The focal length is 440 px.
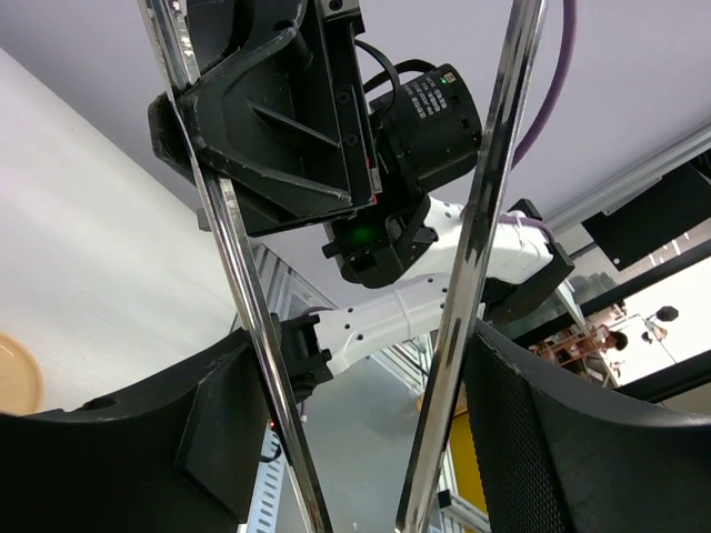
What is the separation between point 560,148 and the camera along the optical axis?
0.702 m

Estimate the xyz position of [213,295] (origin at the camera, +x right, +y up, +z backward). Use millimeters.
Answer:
(-214, -42, -629)

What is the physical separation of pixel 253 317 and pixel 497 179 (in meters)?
0.069

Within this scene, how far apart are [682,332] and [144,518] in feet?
16.925

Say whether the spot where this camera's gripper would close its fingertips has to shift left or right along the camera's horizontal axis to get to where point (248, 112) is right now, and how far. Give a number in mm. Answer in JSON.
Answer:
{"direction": "left", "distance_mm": 32}

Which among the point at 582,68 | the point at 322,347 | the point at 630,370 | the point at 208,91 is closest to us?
the point at 208,91

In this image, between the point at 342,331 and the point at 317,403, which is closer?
the point at 342,331

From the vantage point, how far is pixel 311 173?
0.539 feet

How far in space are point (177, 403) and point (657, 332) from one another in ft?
16.770

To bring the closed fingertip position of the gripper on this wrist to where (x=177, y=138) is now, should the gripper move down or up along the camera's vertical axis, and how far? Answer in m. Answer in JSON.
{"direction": "up", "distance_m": 0.048}

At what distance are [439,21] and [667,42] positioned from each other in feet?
1.075

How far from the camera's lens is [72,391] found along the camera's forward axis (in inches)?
15.91

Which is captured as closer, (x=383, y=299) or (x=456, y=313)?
(x=456, y=313)

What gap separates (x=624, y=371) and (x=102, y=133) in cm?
483.3

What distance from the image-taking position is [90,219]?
525mm

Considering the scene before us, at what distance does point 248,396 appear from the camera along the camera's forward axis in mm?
116

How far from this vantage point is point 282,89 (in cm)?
15.8

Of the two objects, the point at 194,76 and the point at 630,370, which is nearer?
the point at 194,76

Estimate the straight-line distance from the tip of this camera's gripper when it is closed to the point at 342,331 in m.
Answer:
0.352

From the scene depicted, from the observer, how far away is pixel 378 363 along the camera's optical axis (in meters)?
0.920

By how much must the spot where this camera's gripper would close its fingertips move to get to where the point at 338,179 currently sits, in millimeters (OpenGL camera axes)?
(-10, 52, -15)

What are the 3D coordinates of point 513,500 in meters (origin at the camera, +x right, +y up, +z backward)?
(0.032, -0.049, -0.091)

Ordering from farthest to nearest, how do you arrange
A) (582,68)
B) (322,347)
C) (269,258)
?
1. (269,258)
2. (582,68)
3. (322,347)

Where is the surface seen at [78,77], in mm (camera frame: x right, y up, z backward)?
(-407, 273, -617)

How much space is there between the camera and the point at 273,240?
804 millimetres

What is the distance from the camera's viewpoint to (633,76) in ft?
2.081

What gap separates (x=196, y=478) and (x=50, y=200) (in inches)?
21.11
